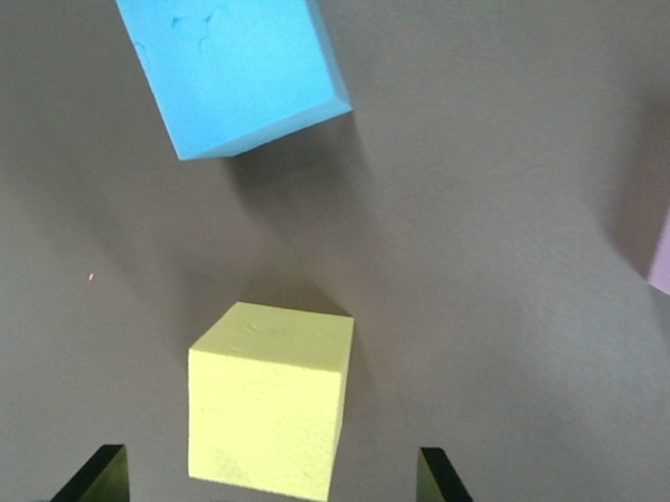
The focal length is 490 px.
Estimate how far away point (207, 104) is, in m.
0.165
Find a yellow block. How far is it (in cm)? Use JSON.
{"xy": [268, 398], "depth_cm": 18.7}
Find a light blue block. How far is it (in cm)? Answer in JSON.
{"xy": [230, 61], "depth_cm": 16.0}
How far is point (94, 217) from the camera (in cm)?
25.0
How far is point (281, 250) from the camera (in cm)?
23.8
